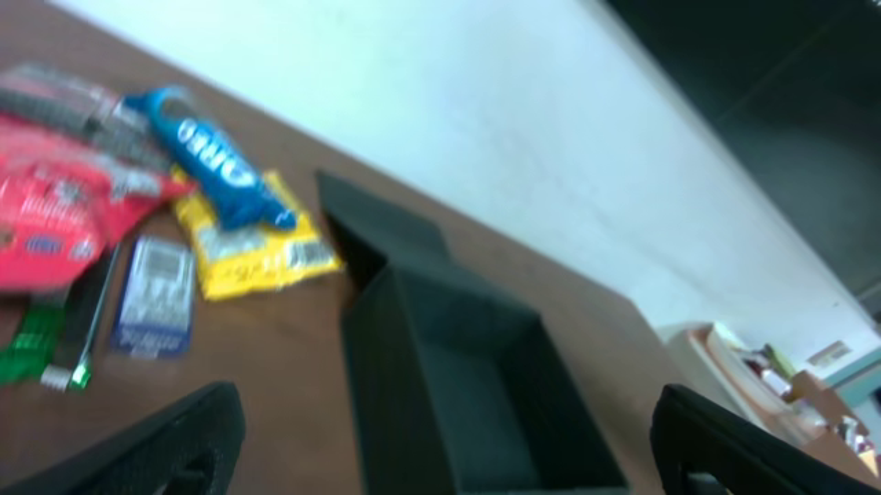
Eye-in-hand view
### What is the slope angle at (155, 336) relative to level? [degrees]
roughly 71°

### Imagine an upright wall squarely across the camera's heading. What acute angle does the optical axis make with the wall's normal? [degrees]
roughly 25°

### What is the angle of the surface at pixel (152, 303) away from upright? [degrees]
roughly 89°

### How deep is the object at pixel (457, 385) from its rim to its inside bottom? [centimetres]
roughly 7.8 cm

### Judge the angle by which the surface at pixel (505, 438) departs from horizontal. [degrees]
roughly 1°

